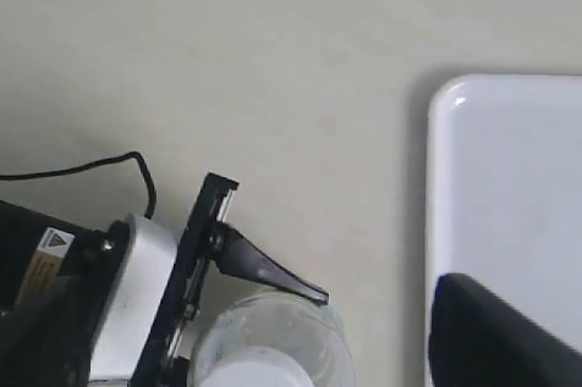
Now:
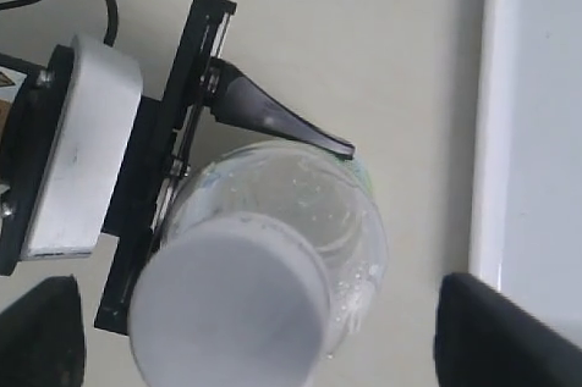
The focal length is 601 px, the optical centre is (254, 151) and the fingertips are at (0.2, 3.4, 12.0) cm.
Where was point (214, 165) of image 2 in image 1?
[228, 312]
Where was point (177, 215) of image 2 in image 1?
[204, 347]
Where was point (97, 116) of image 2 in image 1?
[144, 274]
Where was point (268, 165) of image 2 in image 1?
[269, 312]
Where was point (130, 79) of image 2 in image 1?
[168, 247]
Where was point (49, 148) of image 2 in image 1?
[106, 297]
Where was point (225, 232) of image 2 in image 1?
[251, 360]
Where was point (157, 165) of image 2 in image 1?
[174, 309]
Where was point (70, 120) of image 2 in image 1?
[124, 277]
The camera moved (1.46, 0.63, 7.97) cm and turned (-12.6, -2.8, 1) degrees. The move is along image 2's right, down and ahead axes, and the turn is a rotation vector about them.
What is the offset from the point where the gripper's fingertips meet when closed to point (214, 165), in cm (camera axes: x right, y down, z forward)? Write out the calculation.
Match in image 1: (228, 312)
Lens distortion: small
Corrected for the turn = (228, 312) rotated by (12.6, 2.8, -1) degrees = (259, 176)
Shift in x = 259 - 214 = 45 px
Pixels from centre = 259 - 254 = 5 px
Depth = (focal length · move right - pixels from centre · move ahead) / shift = (601 · 1.46 - 5 · 7.97) / 45 = (877.46 - 39.85) / 45 = 837.61 / 45 = 18.6 cm
Right of the camera = (x - centre x) · depth / focal length = (214 - 254) · 18.6 / 601 = -1.2 cm
Down from the camera = (y - centre y) · depth / focal length = (165 - 151) · 18.6 / 601 = 0.4 cm
Offset = (right, down, depth) - fingertips = (-1.2, 0.4, 18.6) - (0.2, 3.4, 12.0) = (-1.4, -3.0, 6.6) cm
Between the fingers? no
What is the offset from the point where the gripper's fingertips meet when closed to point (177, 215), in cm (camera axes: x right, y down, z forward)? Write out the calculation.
Match in image 1: (204, 347)
Lens distortion: small
Corrected for the turn = (204, 347) rotated by (12.6, 2.8, -1) degrees = (237, 209)
Shift in x = 237 - 177 = 60 px
Pixels from centre = 237 - 254 = -17 px
Depth = (focal length · move right - pixels from centre · move ahead) / shift = (601 · 1.46 - (-17) · 7.97) / 60 = (877.46 - (-135.49)) / 60 = 1012.95 / 60 = 16.9 cm
Right of the camera = (x - centre x) · depth / focal length = (177 - 254) · 16.9 / 601 = -2.2 cm
Down from the camera = (y - centre y) · depth / focal length = (215 - 151) · 16.9 / 601 = 1.8 cm
Offset = (right, down, depth) - fingertips = (-2.2, 1.8, 16.9) - (0.2, 3.4, 12.0) = (-2.4, -1.6, 4.9) cm
Between the fingers? no
